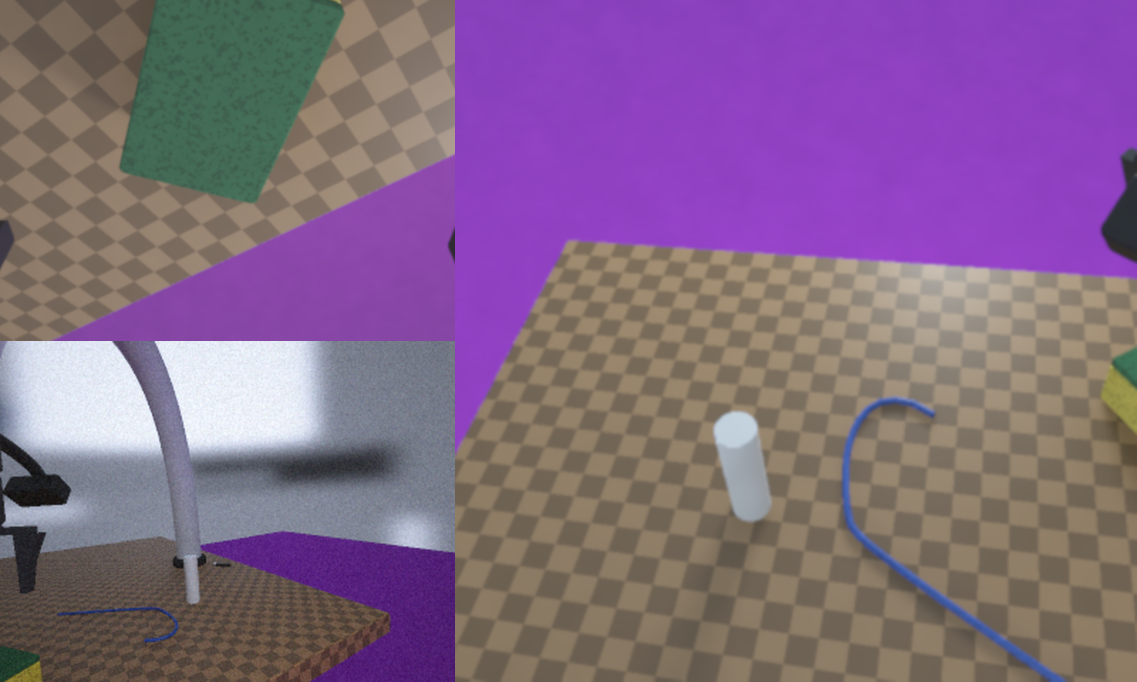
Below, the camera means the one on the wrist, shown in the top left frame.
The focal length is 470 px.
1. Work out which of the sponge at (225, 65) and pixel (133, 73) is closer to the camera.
That would be the sponge at (225, 65).
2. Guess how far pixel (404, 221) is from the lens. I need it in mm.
Roughly 1438 millimetres from the viewpoint.
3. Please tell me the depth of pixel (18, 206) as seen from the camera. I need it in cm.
Maybe 26.4 centimetres.
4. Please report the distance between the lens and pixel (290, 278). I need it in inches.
It's about 64.2 inches away.
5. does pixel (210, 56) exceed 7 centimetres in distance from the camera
yes
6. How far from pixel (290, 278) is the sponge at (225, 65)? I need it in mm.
Approximately 1541 millimetres.
